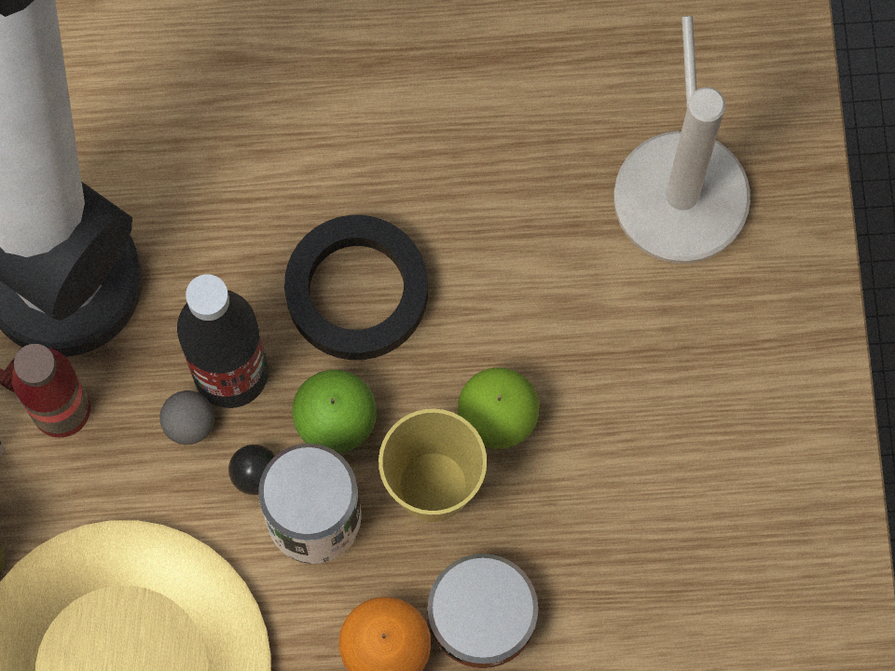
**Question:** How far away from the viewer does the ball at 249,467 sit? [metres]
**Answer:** 2.17

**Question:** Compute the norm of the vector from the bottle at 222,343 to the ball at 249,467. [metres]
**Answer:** 0.14

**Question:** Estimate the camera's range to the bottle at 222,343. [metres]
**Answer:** 2.07

